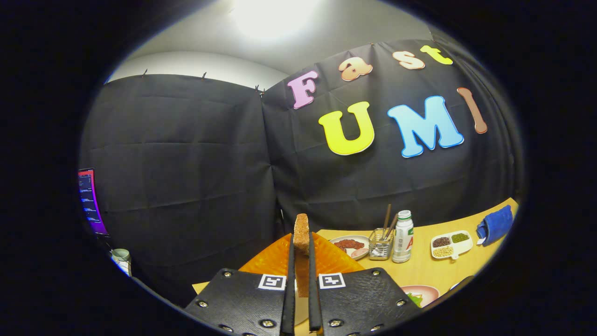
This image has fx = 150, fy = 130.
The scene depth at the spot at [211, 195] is 0.77 m.
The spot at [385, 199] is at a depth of 0.70 m.
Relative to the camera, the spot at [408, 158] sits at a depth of 0.62 m.
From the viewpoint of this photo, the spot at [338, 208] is 0.88 m away.
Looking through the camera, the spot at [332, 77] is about 0.86 m away.
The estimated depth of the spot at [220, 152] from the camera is 0.88 m.
